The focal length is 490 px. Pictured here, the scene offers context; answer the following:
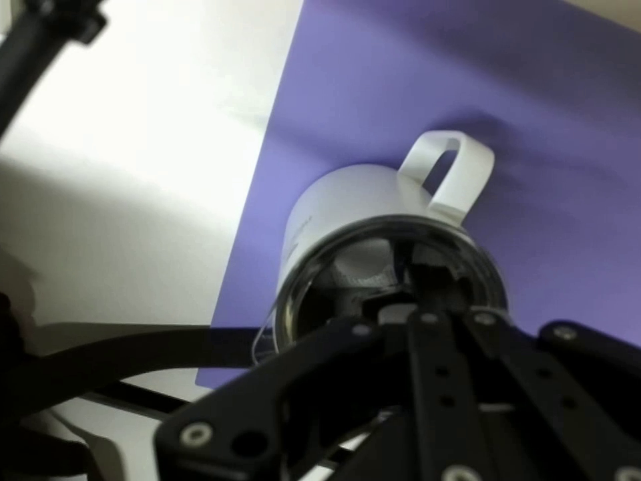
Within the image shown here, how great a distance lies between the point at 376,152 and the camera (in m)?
0.253

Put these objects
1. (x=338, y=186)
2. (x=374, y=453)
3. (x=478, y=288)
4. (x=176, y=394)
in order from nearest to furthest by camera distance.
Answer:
(x=374, y=453), (x=478, y=288), (x=338, y=186), (x=176, y=394)

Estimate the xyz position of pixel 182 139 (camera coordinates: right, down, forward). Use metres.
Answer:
(-0.069, -0.051, 0.250)

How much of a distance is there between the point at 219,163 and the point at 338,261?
0.111 metres

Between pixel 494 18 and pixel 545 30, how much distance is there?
0.026 meters

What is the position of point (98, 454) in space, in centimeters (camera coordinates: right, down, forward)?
(-14.0, 13.6, 31.7)

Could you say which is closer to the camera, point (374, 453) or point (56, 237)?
point (374, 453)

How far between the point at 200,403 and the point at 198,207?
18.0cm

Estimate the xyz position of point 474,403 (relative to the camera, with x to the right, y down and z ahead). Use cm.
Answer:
(2.8, 2.9, 8.7)

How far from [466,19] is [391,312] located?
0.155 m

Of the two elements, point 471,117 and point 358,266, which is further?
point 471,117

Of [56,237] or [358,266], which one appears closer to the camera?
[358,266]

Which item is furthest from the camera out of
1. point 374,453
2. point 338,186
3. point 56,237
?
point 56,237

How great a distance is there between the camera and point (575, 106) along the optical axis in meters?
0.245

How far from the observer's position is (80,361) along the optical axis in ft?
0.875

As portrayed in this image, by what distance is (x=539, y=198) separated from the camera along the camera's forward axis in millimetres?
262

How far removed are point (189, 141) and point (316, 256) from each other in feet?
0.391

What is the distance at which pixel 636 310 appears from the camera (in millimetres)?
286

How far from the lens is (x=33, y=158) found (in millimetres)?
252

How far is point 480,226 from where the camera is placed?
0.267 m

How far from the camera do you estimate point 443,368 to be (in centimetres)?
9.7

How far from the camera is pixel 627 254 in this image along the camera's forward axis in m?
0.274

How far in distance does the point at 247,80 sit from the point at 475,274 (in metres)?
0.146
